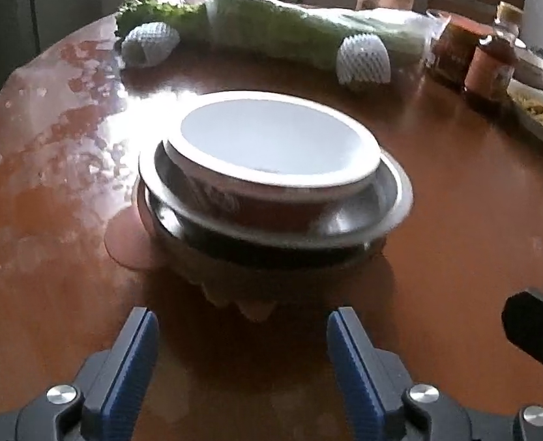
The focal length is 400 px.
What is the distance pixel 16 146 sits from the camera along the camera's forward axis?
30.1 centimetres

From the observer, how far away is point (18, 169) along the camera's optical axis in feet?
0.92

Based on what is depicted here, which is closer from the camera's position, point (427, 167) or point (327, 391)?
point (327, 391)

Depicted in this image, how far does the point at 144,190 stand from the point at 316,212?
97mm

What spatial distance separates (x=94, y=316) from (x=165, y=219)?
7.4 centimetres

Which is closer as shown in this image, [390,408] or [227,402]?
[390,408]

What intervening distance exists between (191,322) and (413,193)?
0.704ft

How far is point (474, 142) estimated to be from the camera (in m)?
0.41

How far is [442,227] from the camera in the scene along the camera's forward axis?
299 millimetres

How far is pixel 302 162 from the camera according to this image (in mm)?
215

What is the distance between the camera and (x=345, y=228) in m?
0.17

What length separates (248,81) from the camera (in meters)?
0.43

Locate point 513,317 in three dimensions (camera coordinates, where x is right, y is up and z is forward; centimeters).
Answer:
(7.8, -3.1, 10.9)

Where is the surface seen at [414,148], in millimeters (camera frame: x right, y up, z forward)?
(144, 71, 378)

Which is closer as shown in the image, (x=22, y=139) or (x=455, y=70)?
(x=22, y=139)

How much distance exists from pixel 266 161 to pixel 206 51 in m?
0.34

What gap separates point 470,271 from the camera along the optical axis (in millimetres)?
269
